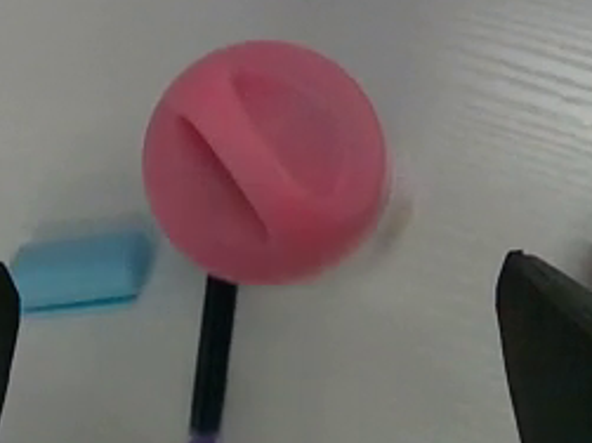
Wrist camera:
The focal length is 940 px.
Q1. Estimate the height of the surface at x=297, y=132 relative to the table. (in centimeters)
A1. 12.6 cm.

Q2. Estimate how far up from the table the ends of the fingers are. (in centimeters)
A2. 12.4 cm.

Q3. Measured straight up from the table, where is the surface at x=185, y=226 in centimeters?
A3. 11.9 cm.

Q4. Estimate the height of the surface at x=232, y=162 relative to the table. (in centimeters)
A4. 13.0 cm.

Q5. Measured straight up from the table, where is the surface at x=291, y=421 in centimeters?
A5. 0.0 cm.

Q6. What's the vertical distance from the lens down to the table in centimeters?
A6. 27.1 cm.

